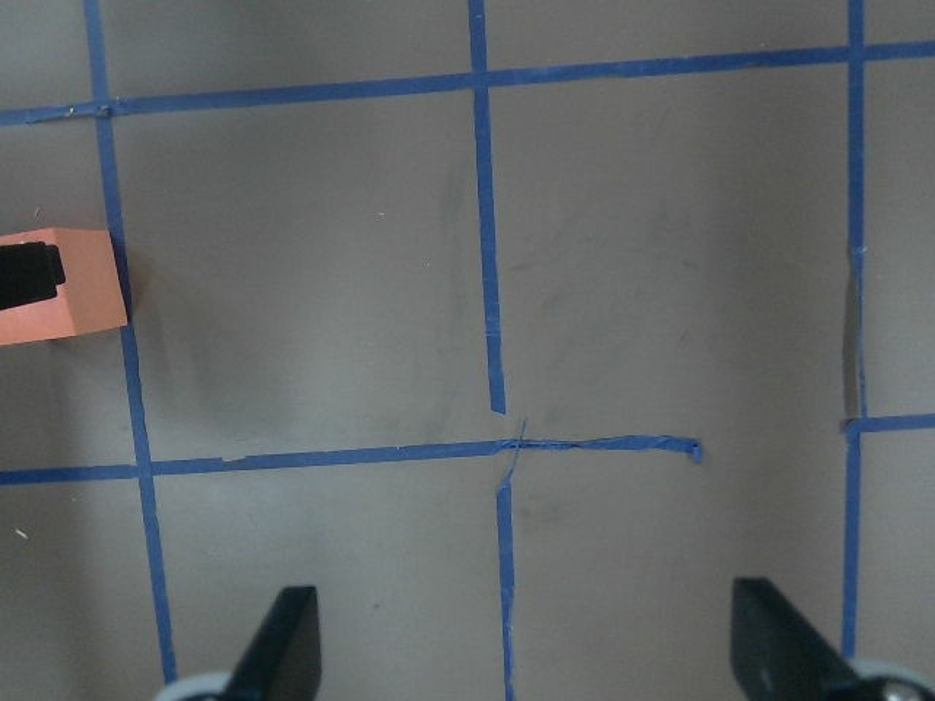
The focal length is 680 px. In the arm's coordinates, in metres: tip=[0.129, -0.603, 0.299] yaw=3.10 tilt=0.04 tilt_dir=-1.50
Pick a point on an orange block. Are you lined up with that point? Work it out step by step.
Orange block: pixel (89, 303)
Where the gripper would land: (494, 412)
Offset right in the image ≈ -0.247 m
Offset up in the image ≈ 0.079 m
Image right, in the arm's axes = (cos(yaw), sin(yaw)) = (cos(3.10), sin(3.10)) = (-0.999, 0.042)
Image up, in the arm's axes = (-sin(yaw), cos(yaw)) = (-0.042, -0.999)
Move = offset right * image right + offset up * image up = -0.247 * (-0.999, 0.042) + 0.079 * (-0.042, -0.999) = (0.243, -0.089) m
New position = tip + move = (0.129, -0.603) + (0.243, -0.089) = (0.372, -0.692) m
Length of the move = sqrt(0.243^2 + (-0.089)^2) = 0.259 m
Lined up (within 0.02 m)? 0.259 >= 0.02, so no
